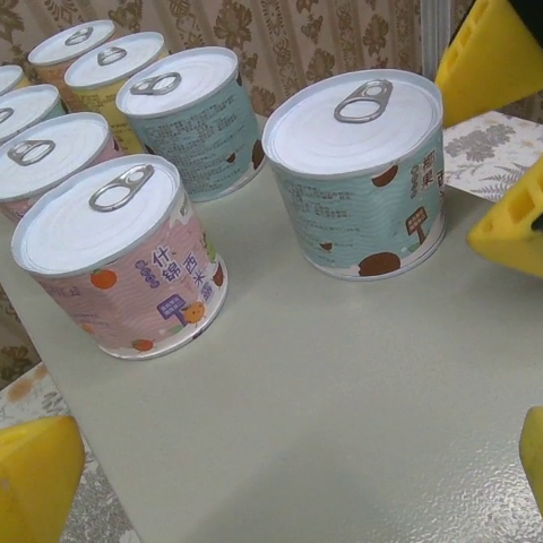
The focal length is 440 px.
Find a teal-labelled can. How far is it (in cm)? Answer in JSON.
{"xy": [362, 170], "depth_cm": 15.9}
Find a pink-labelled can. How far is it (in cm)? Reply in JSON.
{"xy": [120, 255], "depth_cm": 16.3}
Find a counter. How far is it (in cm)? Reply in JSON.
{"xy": [379, 386], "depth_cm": 16.8}
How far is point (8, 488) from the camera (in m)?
0.07
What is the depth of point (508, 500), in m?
0.13
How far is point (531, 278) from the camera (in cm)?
18.2
